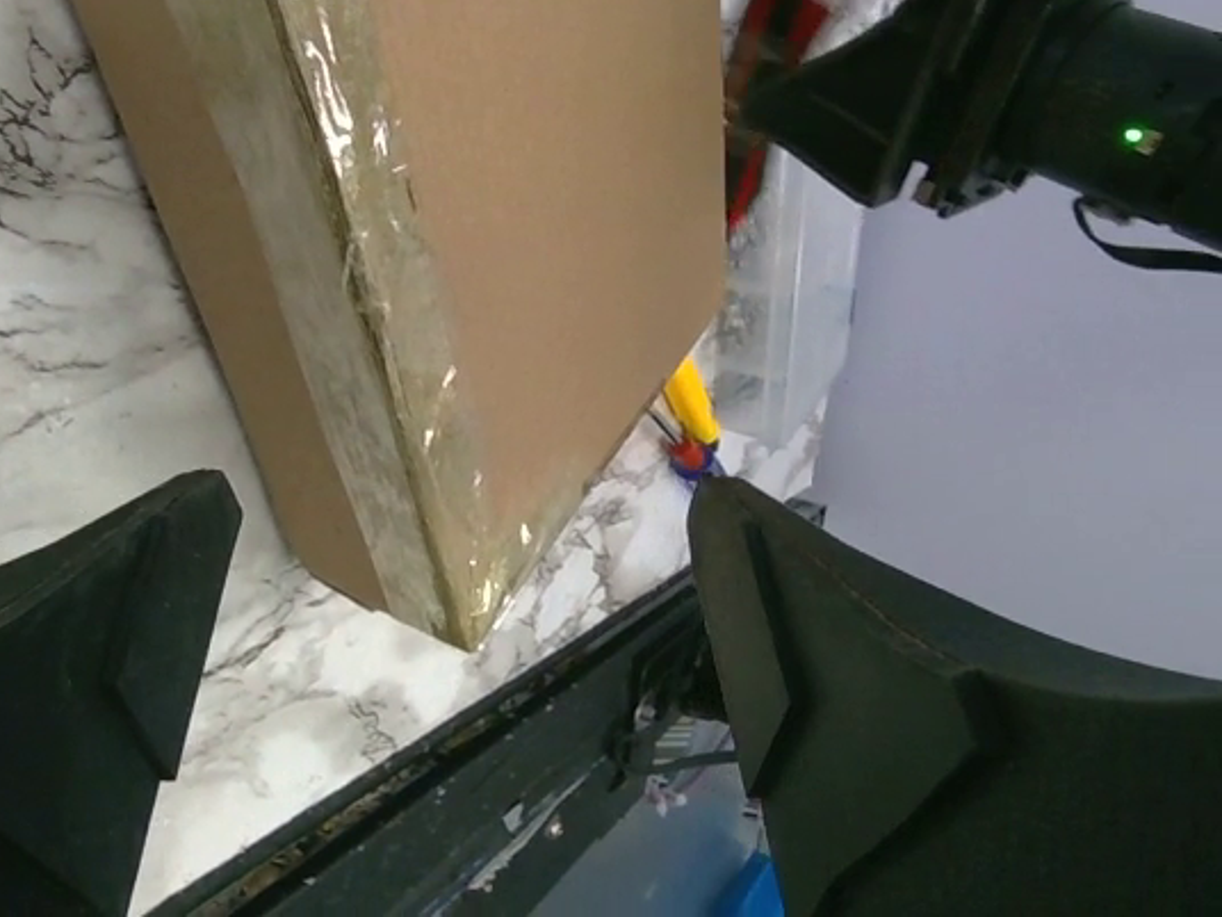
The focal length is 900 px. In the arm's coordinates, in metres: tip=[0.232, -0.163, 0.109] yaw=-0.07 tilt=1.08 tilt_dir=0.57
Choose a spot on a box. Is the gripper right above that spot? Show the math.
Box: at (409, 55)
Spot straight below the gripper: (108, 389)
Gap right in the image ≈ 0.030 m
Gap up in the image ≈ 0.070 m
Image right, in the arm's axes = (cos(yaw), sin(yaw)) = (cos(-0.07), sin(-0.07)) = (0.998, -0.070)
Image up, in the arm's axes = (-sin(yaw), cos(yaw)) = (0.070, 0.998)
Move = gap right × image right + gap up × image up = 0.030 × (0.998, -0.070) + 0.070 × (0.070, 0.998) = (0.035, 0.068) m
Target = tip + move = (0.232, -0.163) + (0.035, 0.068) = (0.267, -0.095) m
Distance to move = √(0.035² + 0.068²) = 0.076 m
Lined up (within 0.02 m)? 0.076 ≥ 0.02, so no
